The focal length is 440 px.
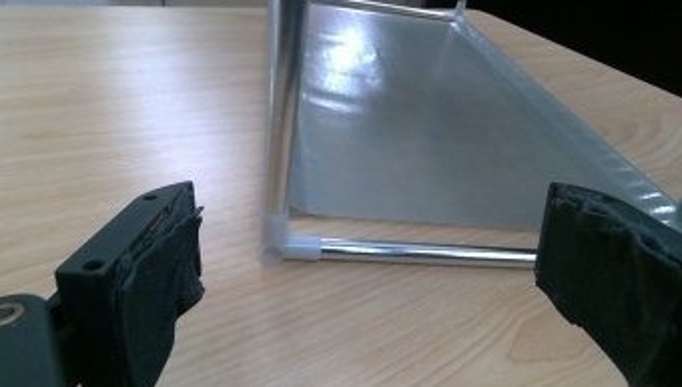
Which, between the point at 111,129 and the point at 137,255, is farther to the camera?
the point at 111,129

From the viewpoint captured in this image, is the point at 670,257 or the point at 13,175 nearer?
the point at 670,257

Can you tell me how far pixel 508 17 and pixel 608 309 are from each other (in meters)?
1.486

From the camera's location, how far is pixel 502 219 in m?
0.256

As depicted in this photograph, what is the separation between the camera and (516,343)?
18.5 centimetres

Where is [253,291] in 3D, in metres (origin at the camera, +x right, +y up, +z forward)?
(-0.037, -0.042, 0.183)

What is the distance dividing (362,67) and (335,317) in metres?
0.293

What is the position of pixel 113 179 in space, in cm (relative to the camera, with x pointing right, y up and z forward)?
(-12.0, 0.7, 22.4)

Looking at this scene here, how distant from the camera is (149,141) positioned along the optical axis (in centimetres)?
25.7

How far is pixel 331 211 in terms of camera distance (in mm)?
234

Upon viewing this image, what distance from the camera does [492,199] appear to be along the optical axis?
10.67 inches

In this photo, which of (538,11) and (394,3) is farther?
(394,3)

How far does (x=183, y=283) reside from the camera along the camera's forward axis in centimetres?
8.9

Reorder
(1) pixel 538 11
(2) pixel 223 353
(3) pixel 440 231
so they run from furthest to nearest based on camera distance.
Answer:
(1) pixel 538 11, (3) pixel 440 231, (2) pixel 223 353

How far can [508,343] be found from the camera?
0.185 meters

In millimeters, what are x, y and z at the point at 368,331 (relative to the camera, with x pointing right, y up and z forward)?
(11, -57, 177)

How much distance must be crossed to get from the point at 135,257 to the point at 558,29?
4.649ft

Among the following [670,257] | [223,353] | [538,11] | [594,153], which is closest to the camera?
[670,257]

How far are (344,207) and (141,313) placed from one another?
0.172 m

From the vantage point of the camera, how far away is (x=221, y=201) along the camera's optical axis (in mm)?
225

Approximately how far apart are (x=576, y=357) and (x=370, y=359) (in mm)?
91

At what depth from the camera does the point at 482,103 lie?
39.6cm

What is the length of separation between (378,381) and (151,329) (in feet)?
0.353
